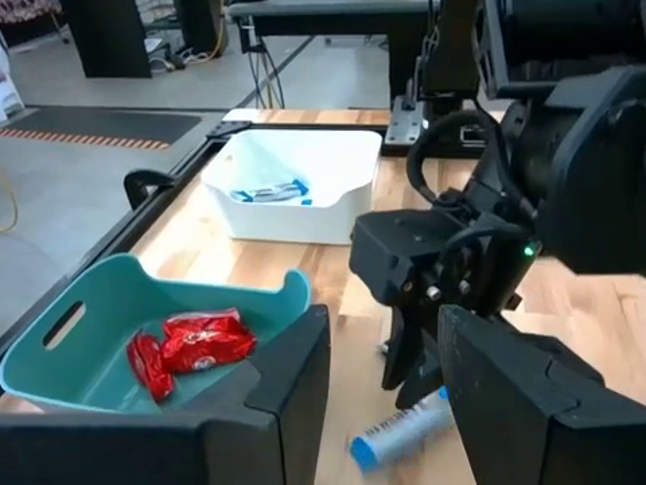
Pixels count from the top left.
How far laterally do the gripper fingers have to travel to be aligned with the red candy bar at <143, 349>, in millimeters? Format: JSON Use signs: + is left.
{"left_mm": 186}
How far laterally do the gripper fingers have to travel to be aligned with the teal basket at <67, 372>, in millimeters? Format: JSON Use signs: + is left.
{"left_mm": 235}
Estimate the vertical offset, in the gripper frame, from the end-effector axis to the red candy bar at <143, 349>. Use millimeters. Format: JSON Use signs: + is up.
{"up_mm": -156}
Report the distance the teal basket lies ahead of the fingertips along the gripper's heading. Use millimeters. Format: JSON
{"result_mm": 195}
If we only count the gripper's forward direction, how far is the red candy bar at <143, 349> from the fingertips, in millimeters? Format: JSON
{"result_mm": 225}
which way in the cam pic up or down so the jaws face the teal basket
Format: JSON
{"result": "down"}
